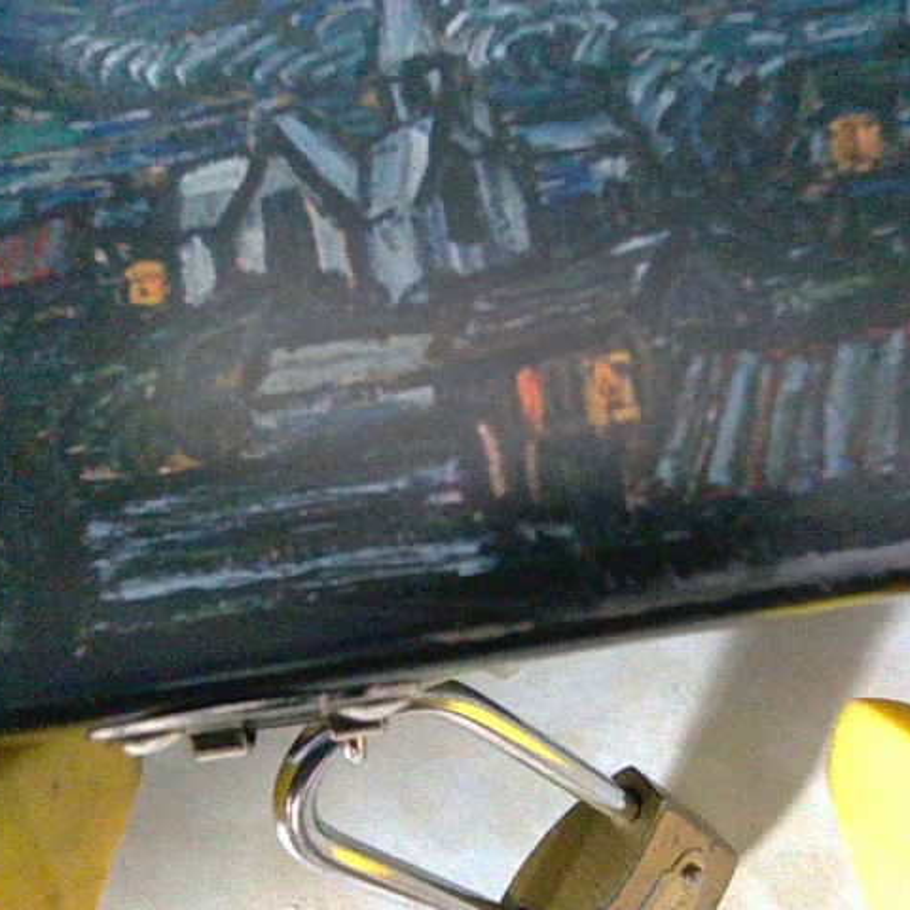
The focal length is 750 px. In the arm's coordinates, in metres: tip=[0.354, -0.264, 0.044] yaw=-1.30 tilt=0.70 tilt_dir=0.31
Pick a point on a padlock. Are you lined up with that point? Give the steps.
Padlock: pixel (592, 857)
Going straight down, the gripper lands at: (489, 713)
Error right in the picture ≈ 0.016 m
Error up in the picture ≈ -0.018 m
Picture right, in the arm's axes = (cos(yaw), sin(yaw)) = (cos(-1.30), sin(-1.30)) = (0.267, -0.964)
Picture up, in the arm's axes = (-sin(yaw), cos(yaw)) = (0.964, 0.267)
Move = error right × picture right + error up × picture up = 0.016 × (0.267, -0.964) + (-0.018) × (0.964, 0.267) = (-0.013, -0.020) m
Goal = tip + move = (0.354, -0.264) + (-0.013, -0.020) = (0.341, -0.284) m
Distance to move = √((-0.013)² + (-0.020)²) = 0.024 m
Lined up (within 0.02 m)? 0.024 ≥ 0.02, so no
